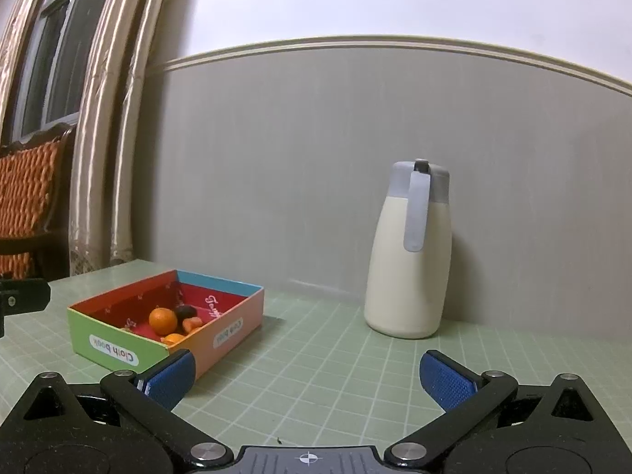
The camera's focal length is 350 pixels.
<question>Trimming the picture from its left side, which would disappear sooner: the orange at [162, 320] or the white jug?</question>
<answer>the orange</answer>
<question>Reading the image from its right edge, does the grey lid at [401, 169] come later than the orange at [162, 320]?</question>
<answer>no</answer>
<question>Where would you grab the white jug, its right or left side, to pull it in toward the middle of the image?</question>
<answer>left</answer>
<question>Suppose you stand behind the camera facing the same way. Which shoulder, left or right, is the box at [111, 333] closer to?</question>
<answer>left</answer>
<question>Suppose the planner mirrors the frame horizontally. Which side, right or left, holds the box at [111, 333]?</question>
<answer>right</answer>
